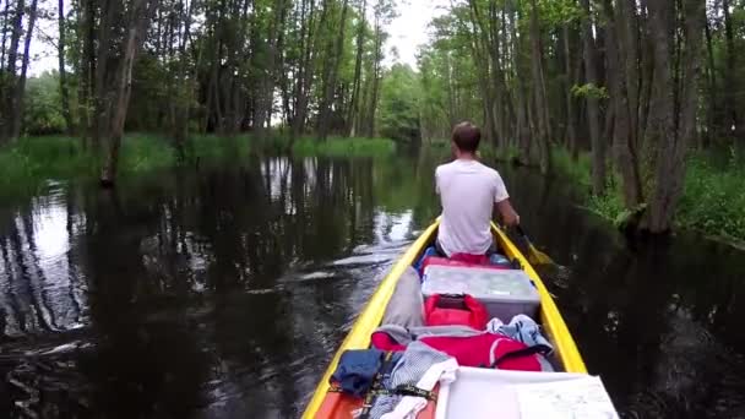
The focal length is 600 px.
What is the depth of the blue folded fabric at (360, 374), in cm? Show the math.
Edge pixels: (374, 347), (353, 395)
True size ≈ 23.4 cm
Size in the image = √((374 − 353)² + (395 − 347)²) = 52 px
Depth = focal length × true size / size in the image = 600 × 23.4 / 52 = 270.0 cm
